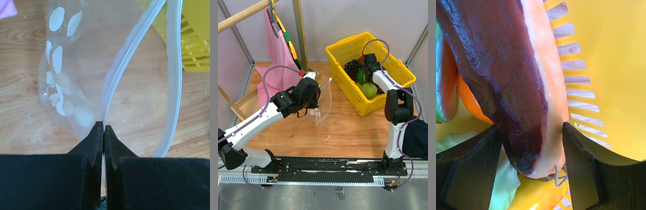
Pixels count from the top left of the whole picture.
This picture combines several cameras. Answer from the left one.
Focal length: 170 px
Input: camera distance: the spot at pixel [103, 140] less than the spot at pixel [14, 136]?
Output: Yes
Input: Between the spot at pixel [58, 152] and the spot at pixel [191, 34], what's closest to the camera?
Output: spot at pixel [191, 34]
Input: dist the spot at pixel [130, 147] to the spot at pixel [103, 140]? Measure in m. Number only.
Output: 0.31
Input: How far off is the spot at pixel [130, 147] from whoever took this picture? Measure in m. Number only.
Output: 0.40
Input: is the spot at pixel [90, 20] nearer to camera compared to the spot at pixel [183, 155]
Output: Yes
